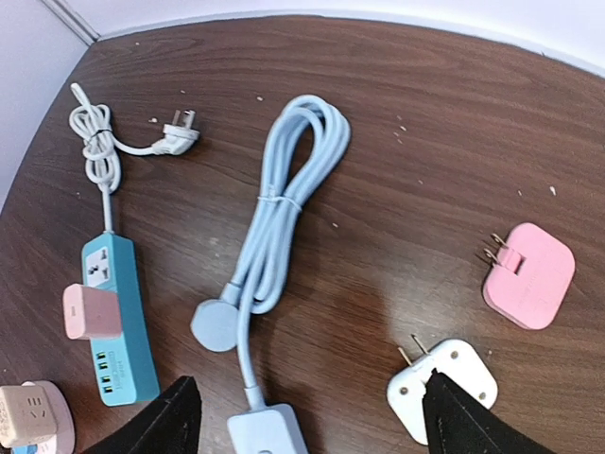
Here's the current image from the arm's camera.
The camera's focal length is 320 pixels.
The plug stays put; if you carried the pink adapter at (529, 274) there, would you move it right or left across the image? Format: JSON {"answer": "left"}
Relative to the white adapter at (462, 365), tell me if the plug is right or left in the image. Format: JSON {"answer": "left"}
Up or down in the image: which way must the white adapter at (462, 365) move to reach the pink adapter at (529, 274)? Format: JSON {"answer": "up"}
